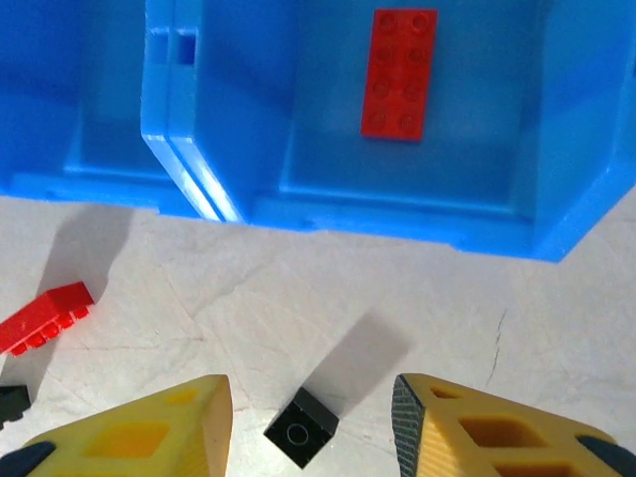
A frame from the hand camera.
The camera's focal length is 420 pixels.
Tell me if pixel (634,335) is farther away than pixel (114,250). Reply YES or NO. NO
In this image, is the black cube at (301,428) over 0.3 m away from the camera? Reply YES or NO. NO
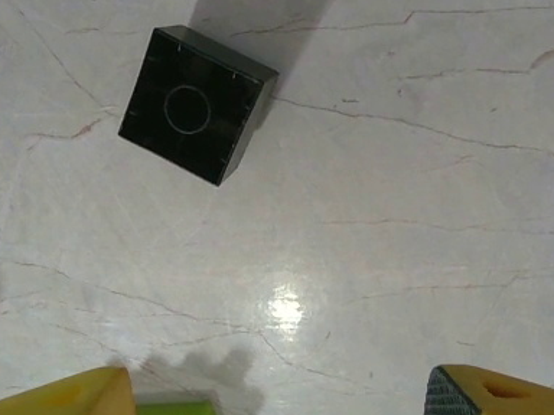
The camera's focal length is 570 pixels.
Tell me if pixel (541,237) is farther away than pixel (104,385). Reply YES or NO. YES
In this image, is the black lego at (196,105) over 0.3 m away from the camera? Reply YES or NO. NO
